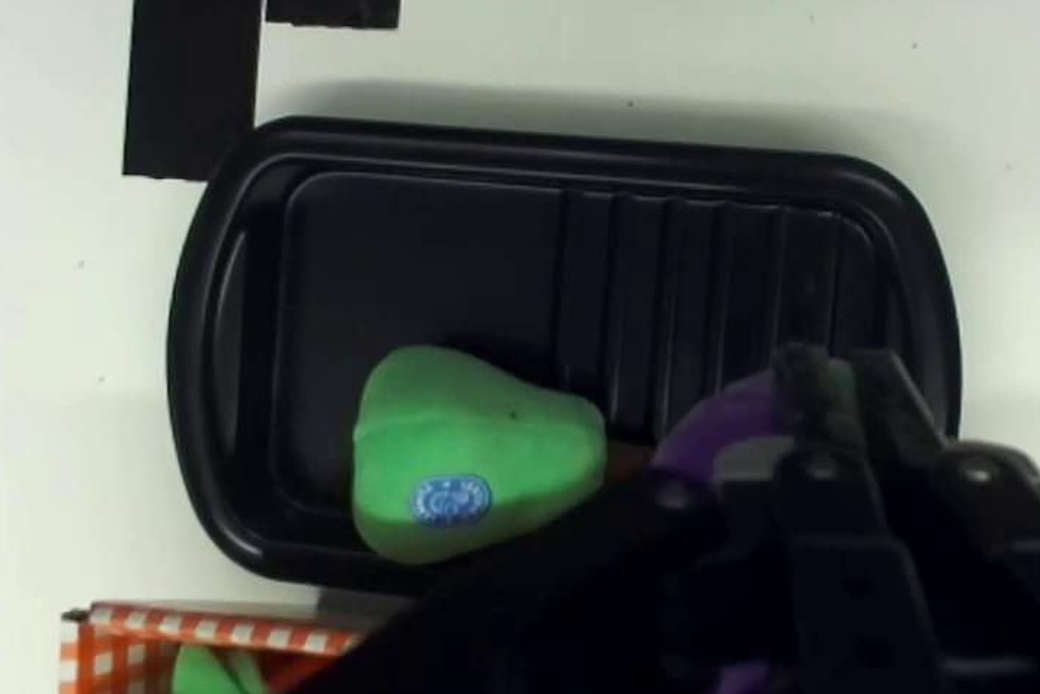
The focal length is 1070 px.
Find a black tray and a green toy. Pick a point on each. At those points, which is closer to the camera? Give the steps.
Black tray: pixel (413, 248), depth ~ 37.6 cm
Green toy: pixel (472, 459), depth ~ 31.1 cm
Comparison: 31.1 < 37.6
Closer: green toy
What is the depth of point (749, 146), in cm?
35.9
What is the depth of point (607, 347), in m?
0.367
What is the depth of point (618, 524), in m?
0.115
